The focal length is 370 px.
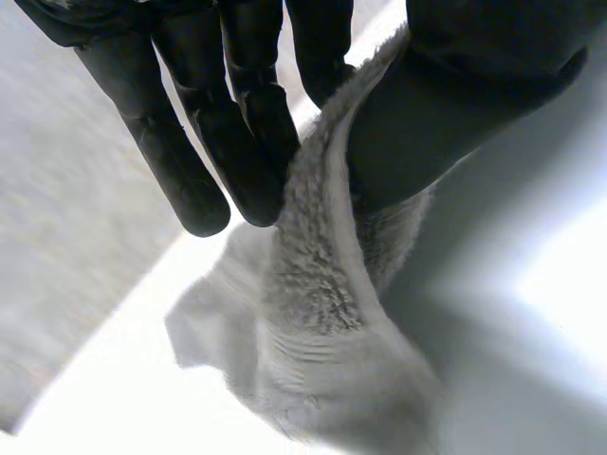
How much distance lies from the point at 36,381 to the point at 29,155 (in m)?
0.371

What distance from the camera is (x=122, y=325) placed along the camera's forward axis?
0.586 m

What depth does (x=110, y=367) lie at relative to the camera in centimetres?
51.6

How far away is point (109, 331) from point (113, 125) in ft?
1.128

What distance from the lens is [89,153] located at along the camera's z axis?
612 millimetres

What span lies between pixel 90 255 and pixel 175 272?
6.57 inches

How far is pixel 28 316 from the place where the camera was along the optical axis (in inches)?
23.57

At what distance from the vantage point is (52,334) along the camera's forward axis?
617 mm

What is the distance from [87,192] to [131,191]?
0.220 ft

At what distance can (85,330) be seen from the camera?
63.8cm

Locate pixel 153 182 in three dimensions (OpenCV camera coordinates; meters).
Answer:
(-0.270, -0.086, 0.662)

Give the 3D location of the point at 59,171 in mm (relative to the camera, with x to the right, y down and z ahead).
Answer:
(-395, -96, 595)

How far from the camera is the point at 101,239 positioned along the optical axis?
0.635 m

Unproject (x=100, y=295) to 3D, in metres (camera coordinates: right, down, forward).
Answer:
(-0.355, 0.112, 0.643)

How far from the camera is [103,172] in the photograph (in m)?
0.624

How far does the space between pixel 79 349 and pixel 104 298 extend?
9.5 cm

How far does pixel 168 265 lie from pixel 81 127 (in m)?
0.266

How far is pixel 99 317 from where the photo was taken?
645 mm
